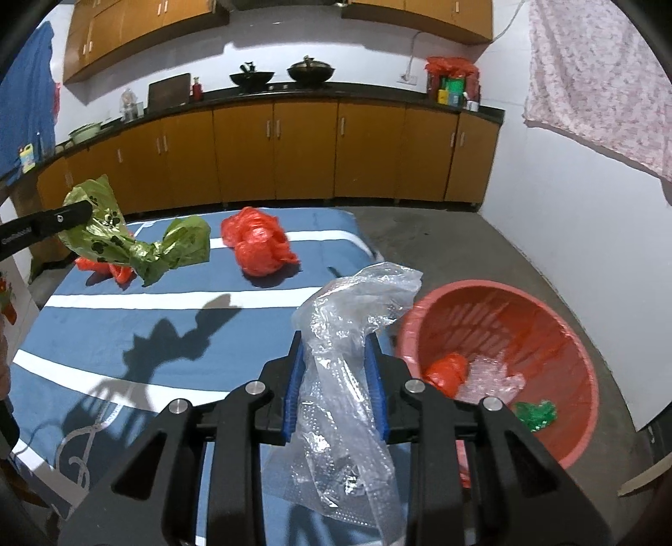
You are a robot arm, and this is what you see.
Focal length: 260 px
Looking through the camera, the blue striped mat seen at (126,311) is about 247 millimetres away.
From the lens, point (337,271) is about 321 millimetres away.
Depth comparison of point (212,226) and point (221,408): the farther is point (212,226).
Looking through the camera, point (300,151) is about 1428 millimetres away.
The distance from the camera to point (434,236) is 1446 millimetres.
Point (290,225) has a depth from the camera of 419 millimetres.
